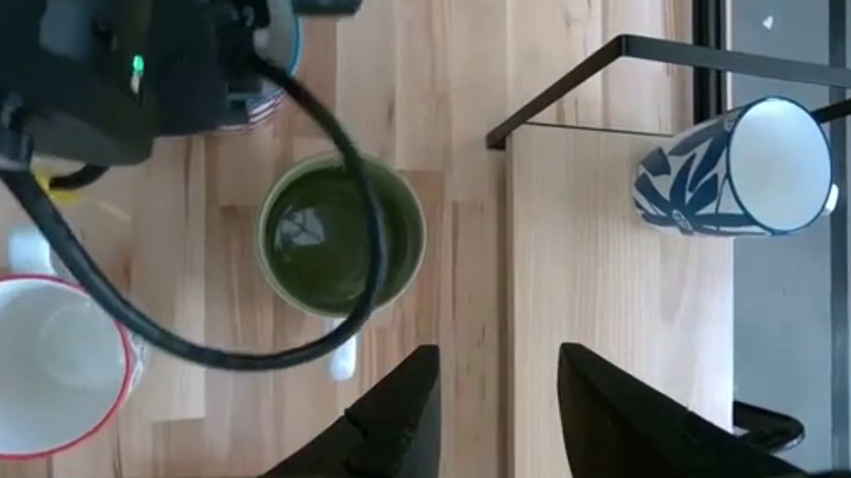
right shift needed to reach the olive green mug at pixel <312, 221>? Nope.
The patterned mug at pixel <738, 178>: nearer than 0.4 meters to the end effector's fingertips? Yep.
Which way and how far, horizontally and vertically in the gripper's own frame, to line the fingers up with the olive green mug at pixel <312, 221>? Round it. Left: 0.11 meters and down: 0.04 meters.
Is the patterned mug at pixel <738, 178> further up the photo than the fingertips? Yep.
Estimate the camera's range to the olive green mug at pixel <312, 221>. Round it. 0.39 meters.
